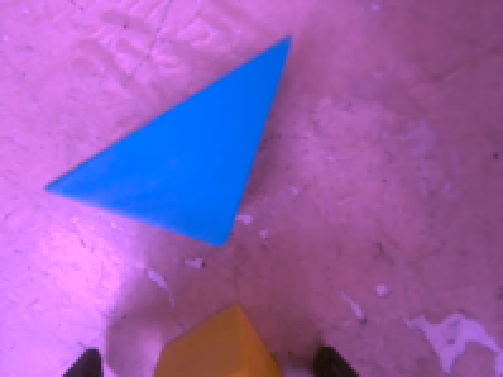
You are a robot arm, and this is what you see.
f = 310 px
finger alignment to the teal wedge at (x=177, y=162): left 0.2 inches, up 2.6 inches
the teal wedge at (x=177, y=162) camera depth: 2.4 inches
